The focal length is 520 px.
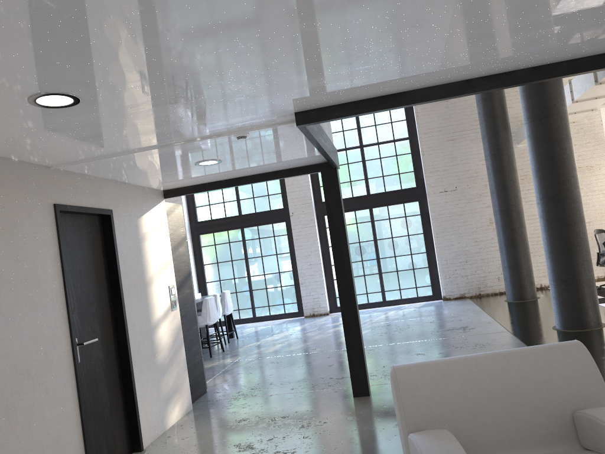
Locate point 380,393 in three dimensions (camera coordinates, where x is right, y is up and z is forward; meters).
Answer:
(0.74, -1.51, 4.98)

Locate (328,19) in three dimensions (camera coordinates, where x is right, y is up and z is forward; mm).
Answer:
(99, 811, 1975)

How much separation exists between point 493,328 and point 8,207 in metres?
6.29

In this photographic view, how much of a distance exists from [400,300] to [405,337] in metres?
3.92

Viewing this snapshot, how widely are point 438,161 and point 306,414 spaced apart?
776cm

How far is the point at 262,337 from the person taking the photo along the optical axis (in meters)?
9.65

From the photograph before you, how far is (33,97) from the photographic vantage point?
2321 mm

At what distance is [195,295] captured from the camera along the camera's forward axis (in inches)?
377

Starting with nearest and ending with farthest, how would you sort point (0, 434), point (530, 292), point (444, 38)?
point (444, 38), point (0, 434), point (530, 292)

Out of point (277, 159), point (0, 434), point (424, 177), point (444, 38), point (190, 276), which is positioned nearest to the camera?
point (444, 38)

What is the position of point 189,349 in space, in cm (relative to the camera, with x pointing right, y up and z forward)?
(-124, -125, 573)

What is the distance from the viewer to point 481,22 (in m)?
2.21

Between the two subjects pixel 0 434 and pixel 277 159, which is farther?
pixel 277 159

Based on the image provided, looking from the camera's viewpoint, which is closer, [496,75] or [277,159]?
[496,75]

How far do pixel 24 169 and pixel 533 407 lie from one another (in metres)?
3.31

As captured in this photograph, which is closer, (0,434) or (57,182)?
(0,434)

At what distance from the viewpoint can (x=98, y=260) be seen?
13.9 feet

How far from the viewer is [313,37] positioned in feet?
6.95

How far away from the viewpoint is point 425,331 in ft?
25.8

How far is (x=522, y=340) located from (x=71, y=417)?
16.7ft

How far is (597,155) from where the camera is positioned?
10.6m

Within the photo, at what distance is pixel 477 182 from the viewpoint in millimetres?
11008

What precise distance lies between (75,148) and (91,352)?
62.6 inches
